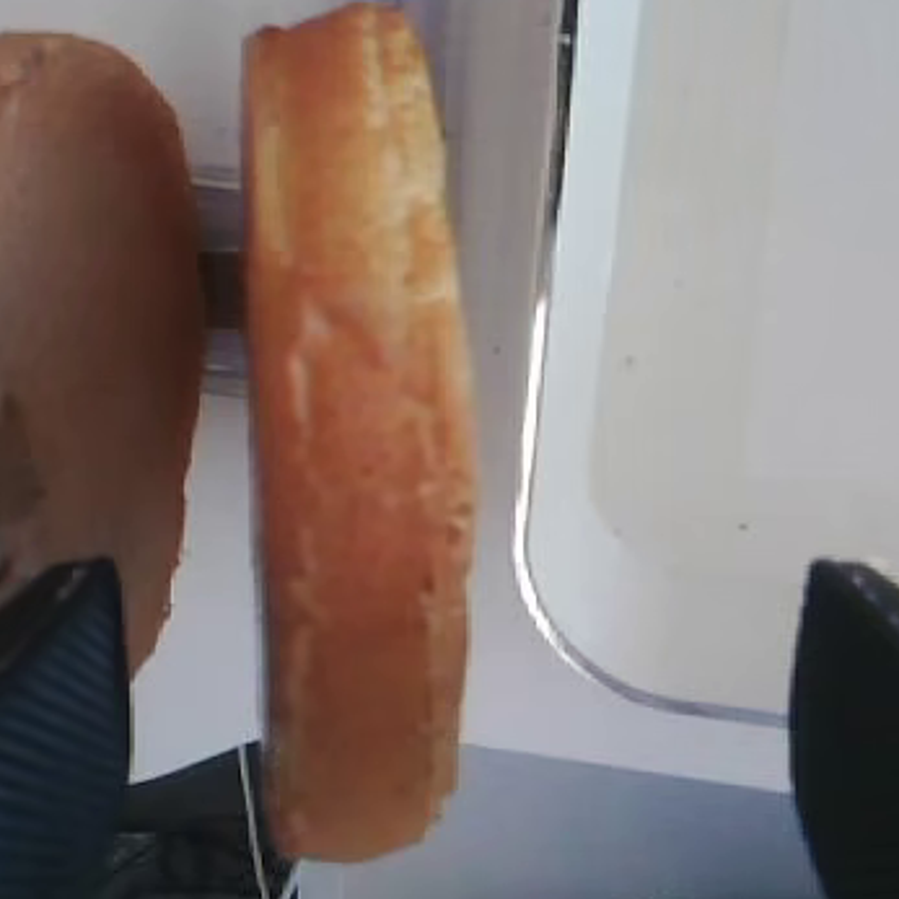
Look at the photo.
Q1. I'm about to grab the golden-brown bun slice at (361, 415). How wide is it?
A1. Around 1.9 cm, I'd say.

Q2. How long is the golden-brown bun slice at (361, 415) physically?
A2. Around 8.5 cm long.

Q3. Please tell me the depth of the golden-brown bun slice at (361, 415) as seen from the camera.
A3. 10.6 cm from the camera.

